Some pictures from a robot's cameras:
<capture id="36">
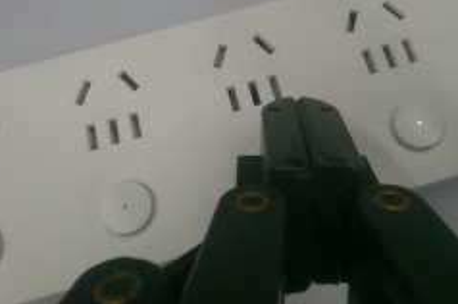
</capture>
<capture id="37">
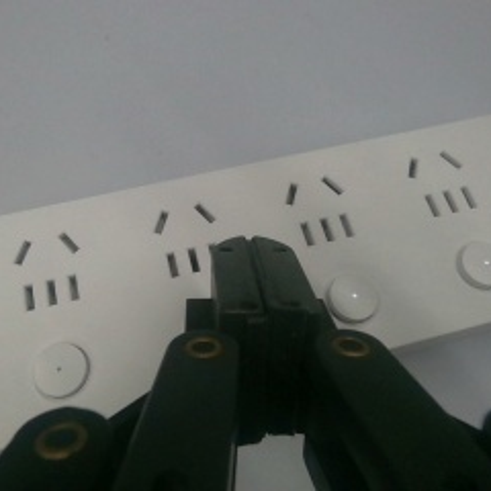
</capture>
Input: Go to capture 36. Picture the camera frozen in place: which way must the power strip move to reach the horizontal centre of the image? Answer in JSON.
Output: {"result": "right"}
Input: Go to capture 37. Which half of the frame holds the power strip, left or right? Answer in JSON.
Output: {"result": "right"}
